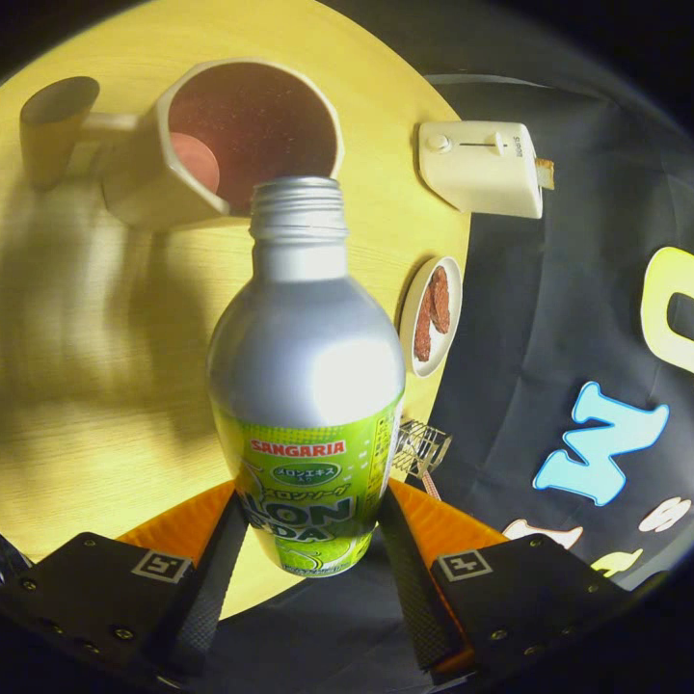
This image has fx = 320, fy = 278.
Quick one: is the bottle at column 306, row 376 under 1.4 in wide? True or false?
False

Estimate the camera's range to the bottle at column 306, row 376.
The estimated depth of the bottle at column 306, row 376 from the camera is 7.7 cm.

